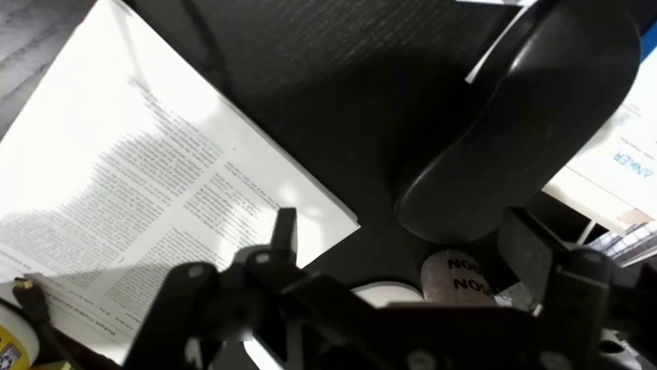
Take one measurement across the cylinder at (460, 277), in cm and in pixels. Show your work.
Actual span ≈ 5.0 cm
Opposite edges: (420, 277), (484, 277)
Span in the image = 484 - 420 = 64 px
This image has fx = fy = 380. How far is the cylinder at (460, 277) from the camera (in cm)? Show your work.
Distance = focal length × actual span / span in the image = 380 × 5.0 / 64 = 29.7 cm
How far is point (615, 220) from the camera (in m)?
0.269
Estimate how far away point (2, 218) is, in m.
0.293
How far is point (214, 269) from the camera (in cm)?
11.3
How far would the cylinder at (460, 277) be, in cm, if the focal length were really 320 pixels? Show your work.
Distance = focal length × actual span / span in the image = 320 × 5.0 / 64 = 25.0 cm
